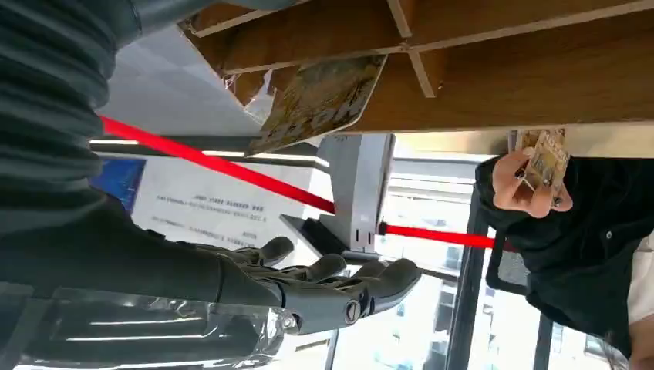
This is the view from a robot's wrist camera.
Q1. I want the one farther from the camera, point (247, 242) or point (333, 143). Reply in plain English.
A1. Between point (247, 242) and point (333, 143), the one lying at greater depth is point (247, 242).

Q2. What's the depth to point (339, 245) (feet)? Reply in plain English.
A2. Point (339, 245) sits 4.3 ft from the camera.

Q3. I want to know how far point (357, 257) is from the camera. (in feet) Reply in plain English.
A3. Along the camera's viewing axis, point (357, 257) is 4.4 ft out.

